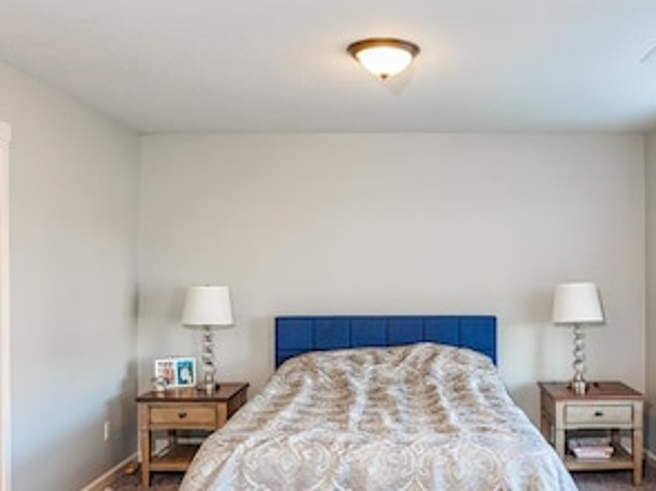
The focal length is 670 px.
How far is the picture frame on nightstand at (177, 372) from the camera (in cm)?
459.8
